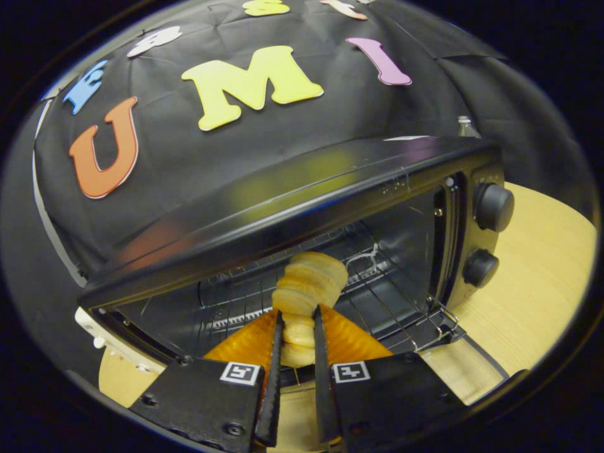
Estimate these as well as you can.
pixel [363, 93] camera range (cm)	44.1
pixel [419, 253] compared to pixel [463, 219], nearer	pixel [463, 219]
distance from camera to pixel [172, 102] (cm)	36.6
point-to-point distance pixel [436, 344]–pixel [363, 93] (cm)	63.9
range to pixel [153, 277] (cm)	7.3
